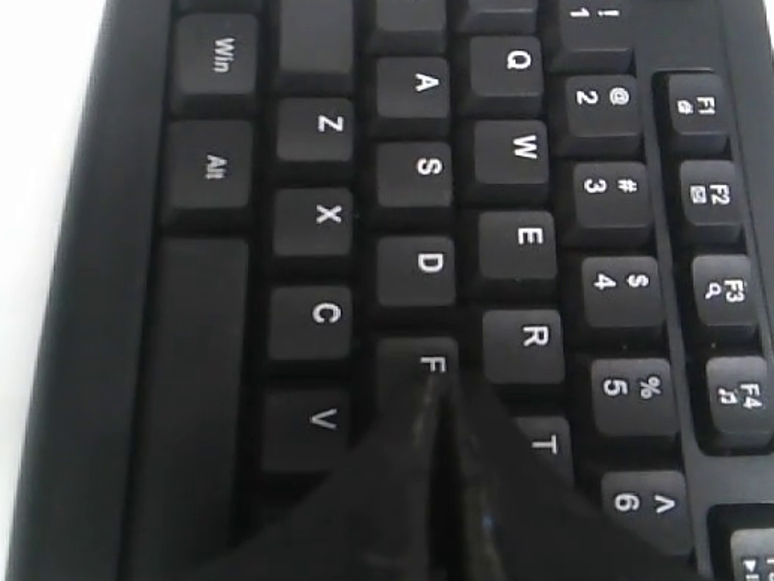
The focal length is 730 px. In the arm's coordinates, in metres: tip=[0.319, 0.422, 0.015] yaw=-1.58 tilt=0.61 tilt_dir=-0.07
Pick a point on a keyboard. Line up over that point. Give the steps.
Keyboard: pixel (380, 154)
Spot straight below the gripper: (440, 465)
Gap right in the picture: about -0.012 m
Gap up in the picture: about 0.058 m
Picture right, in the arm's axes = (cos(yaw), sin(yaw)) = (cos(-1.58), sin(-1.58)) = (-0.009, -1.000)
Picture up, in the arm's axes = (-sin(yaw), cos(yaw)) = (1.000, -0.009)
Move = gap right * picture right + gap up * picture up = -0.012 * (-0.009, -1.000) + 0.058 * (1.000, -0.009) = (0.058, 0.011) m
Target = tip + move = (0.319, 0.422) + (0.058, 0.011) = (0.377, 0.433) m
Distance to move = sqrt(0.058^2 + 0.011^2) = 0.059 m
Lined up to begin with (within 0.02 m)? 0.059 >= 0.02, so no
